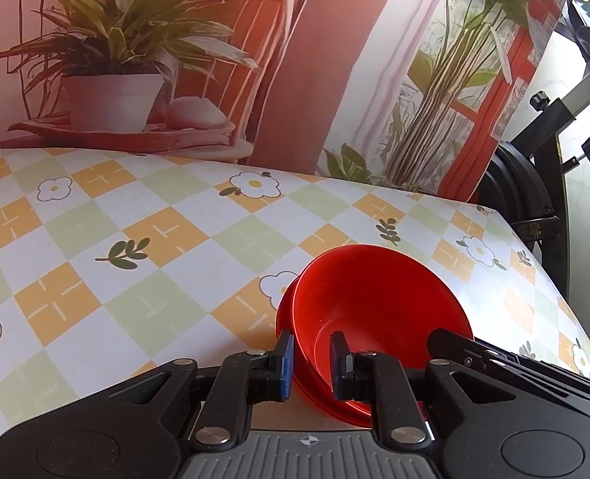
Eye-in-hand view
Estimate depth: the black exercise bike at x=538, y=208. Answer in cm.
Answer: Around 61.8 centimetres.
Straight-line distance, pixel x=328, y=69 to the black exercise bike at x=538, y=208? Answer in cm.
Answer: Around 57.2 centimetres.
Find the depth of the inner bowl at x=374, y=305. Answer in cm.
Answer: Around 21.3 centimetres.
is the table at x=95, y=270 further away than 40 centimetres from cam
Write 1 for yes and 0 for no.
Answer: 0
Depth of pixel x=123, y=366 from the viewer? Answer in cm.
Answer: Around 18.9 centimetres.
Could you check if pixel x=344, y=107 is closer to the camera than 90 centimetres? Write 1 for yes and 0 for no.
Answer: 1
Checking: how far is pixel x=240, y=382 from my camera right now? Answer in cm.
Answer: Around 8.1 centimetres.
Between pixel x=254, y=268 and pixel x=185, y=138, which is at greater depth?
Answer: Pixel x=185, y=138.
